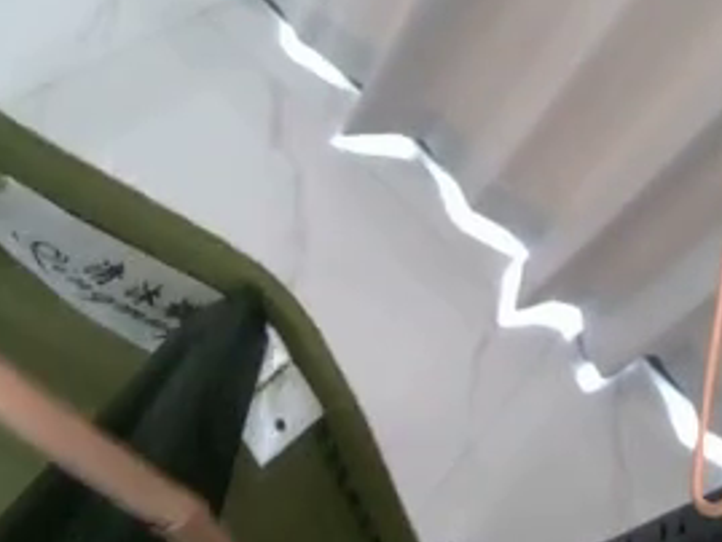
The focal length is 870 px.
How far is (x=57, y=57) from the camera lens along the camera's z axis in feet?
4.546

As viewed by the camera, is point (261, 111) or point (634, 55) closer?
point (634, 55)

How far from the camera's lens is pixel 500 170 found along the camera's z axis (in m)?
1.433

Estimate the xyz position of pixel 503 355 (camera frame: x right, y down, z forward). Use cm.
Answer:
(23.4, 13.8, 140.6)

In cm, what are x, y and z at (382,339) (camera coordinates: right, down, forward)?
(3.7, 10.5, 134.0)

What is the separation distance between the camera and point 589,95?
1.256 metres

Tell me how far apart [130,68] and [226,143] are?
0.177m

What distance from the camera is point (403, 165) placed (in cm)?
153.6

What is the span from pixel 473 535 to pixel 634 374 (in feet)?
1.506

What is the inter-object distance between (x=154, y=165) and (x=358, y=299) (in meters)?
0.349

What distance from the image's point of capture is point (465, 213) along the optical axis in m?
1.524

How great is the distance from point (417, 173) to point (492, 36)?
0.296 meters

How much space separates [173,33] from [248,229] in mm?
367

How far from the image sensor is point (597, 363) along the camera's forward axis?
1441 mm

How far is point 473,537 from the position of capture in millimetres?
1222

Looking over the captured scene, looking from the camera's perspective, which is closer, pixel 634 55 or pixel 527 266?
pixel 634 55

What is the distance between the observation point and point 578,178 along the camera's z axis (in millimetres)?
1365

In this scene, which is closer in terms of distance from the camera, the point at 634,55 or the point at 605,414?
the point at 634,55

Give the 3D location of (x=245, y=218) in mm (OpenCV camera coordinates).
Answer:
(-164, -75, 1362)

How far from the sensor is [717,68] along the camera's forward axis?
110.2 centimetres

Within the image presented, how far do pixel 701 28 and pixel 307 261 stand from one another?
656mm
